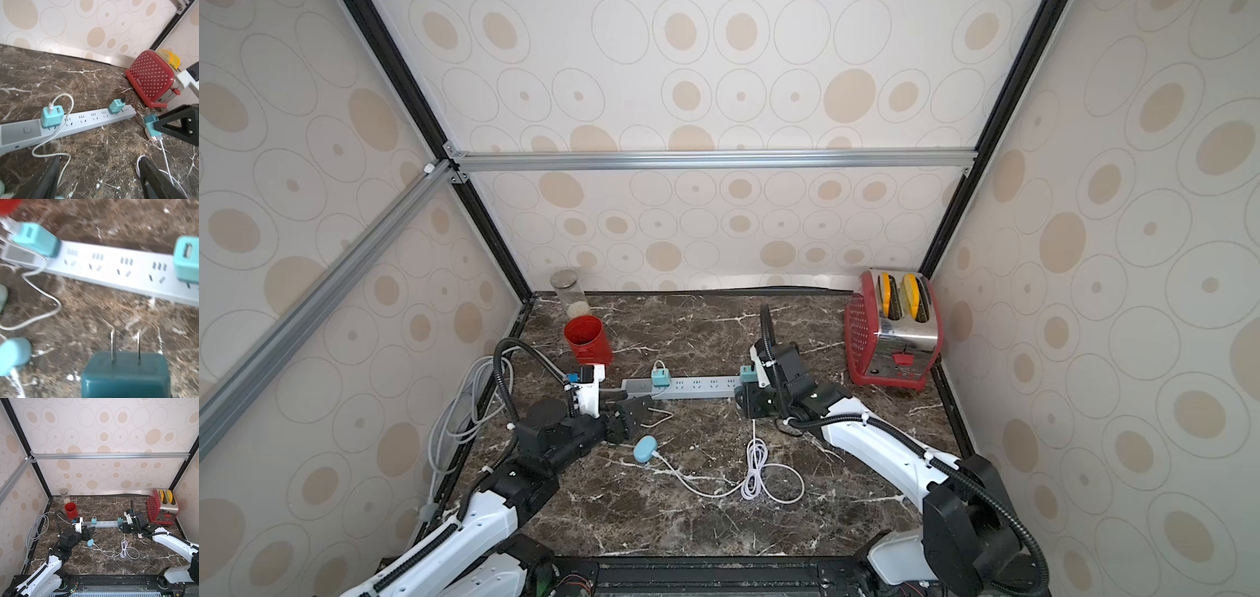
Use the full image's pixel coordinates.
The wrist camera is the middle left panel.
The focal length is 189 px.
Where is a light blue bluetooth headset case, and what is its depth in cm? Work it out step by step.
Location: (10, 355)
Edges: (1, 344), (19, 368)
Size in the image = sqrt((19 - 1)^2 + (368 - 344)^2) = 30 px
Physical size ≈ 4.2 cm
Distance from the camera = focal length * physical size / size in the image = 189 * 4.2 / 30 = 26.5 cm
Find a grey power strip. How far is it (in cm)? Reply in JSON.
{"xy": [149, 274], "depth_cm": 21.7}
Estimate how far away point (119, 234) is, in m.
0.280
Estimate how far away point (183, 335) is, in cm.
22.1
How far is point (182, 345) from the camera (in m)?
0.220
